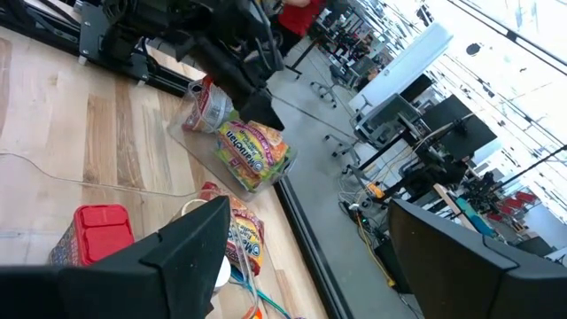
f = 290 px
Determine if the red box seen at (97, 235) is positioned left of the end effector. yes
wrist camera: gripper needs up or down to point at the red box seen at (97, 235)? down
